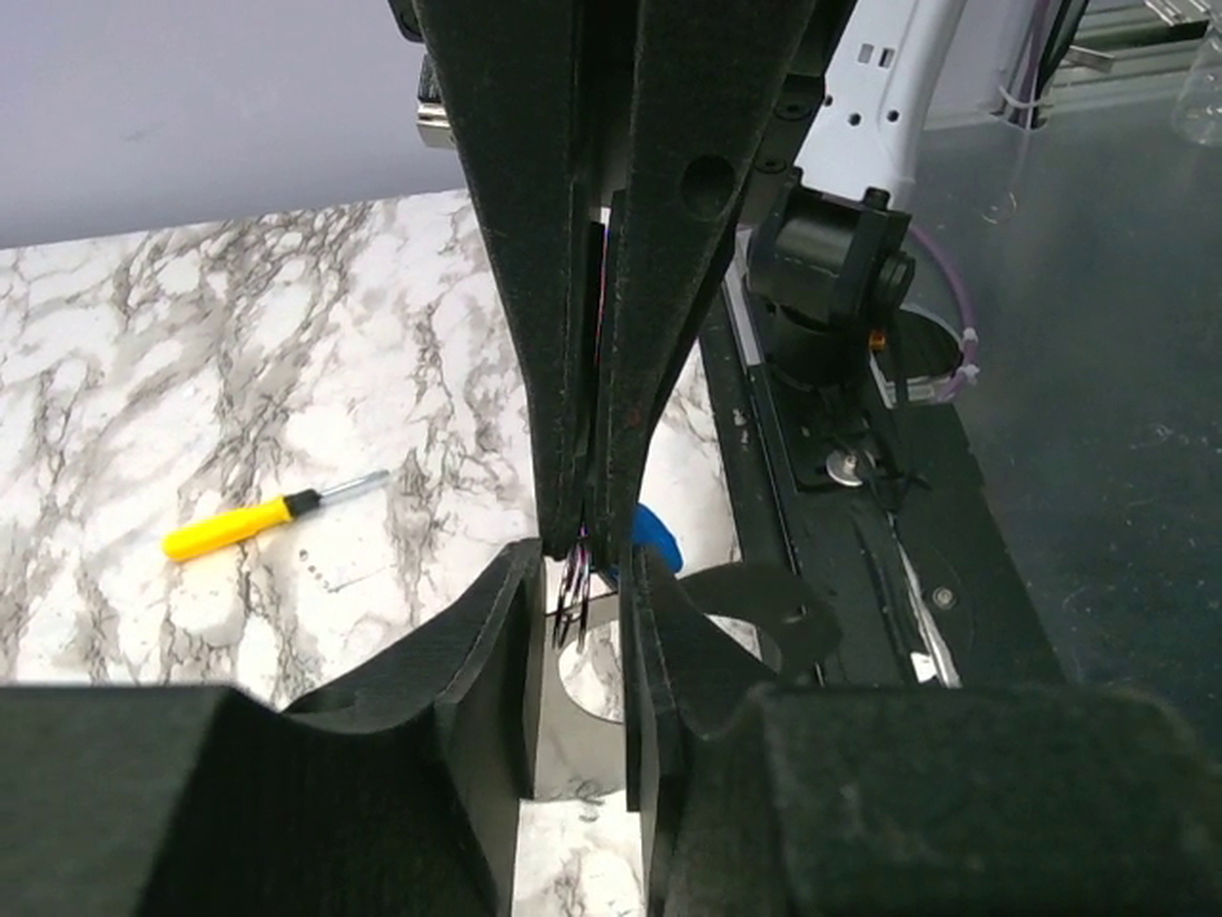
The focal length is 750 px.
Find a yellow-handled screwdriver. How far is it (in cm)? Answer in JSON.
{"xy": [270, 522], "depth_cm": 48.1}
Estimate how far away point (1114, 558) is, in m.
0.427
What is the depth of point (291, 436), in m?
0.533
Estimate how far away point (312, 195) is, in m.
0.705
